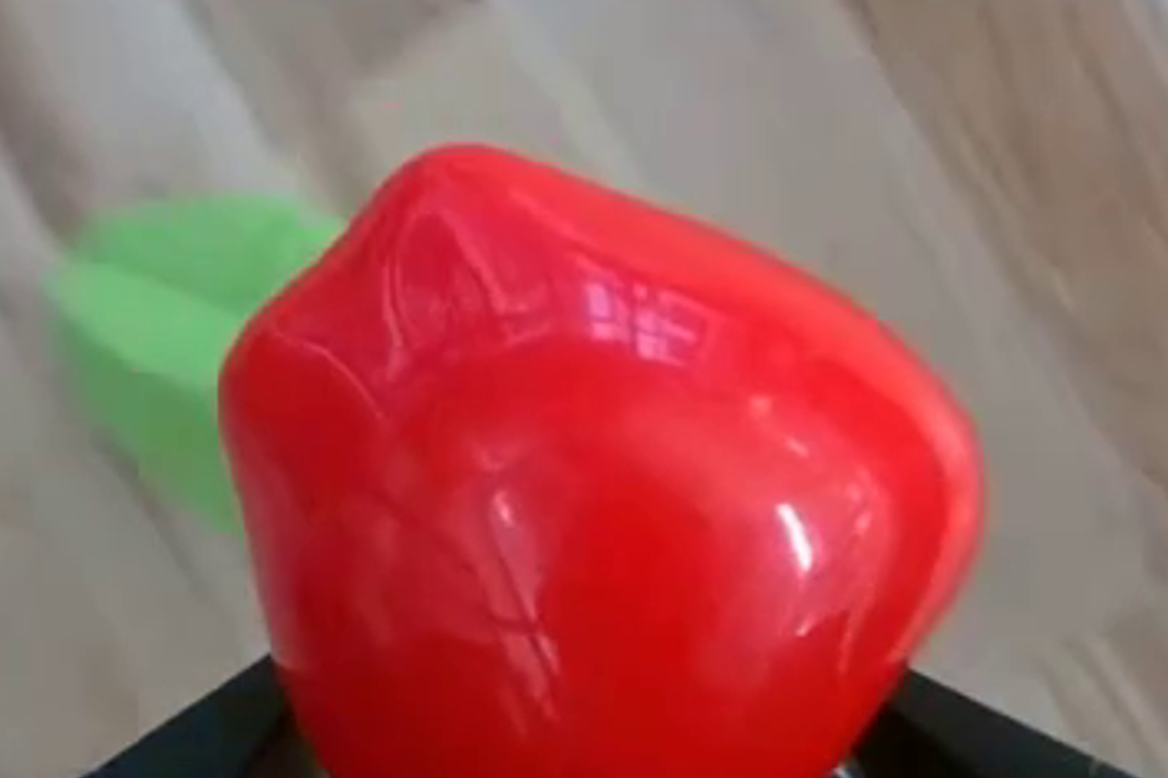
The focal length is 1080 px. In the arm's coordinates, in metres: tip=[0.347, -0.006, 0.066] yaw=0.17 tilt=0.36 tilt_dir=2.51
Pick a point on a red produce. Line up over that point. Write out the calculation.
Red produce: pixel (588, 542)
Where the gripper would land: (578, 680)
Gap right in the image ≈ 0.006 m
Gap up in the image ≈ 0.019 m
Image right, in the arm's axes = (cos(yaw), sin(yaw)) = (cos(0.17), sin(0.17)) = (0.986, 0.169)
Image up, in the arm's axes = (-sin(yaw), cos(yaw)) = (-0.169, 0.986)
Move = gap right · image right + gap up · image up = 0.006 · (0.986, 0.169) + 0.019 · (-0.169, 0.986) = (0.003, 0.020) m
New position = tip + move = (0.347, -0.006) + (0.003, 0.020) = (0.350, 0.014) m
Distance to move = √(0.003² + 0.020²) = 0.02022 m
Already lined up (within 0.02 m)? 0.02022 ≥ 0.02, so no
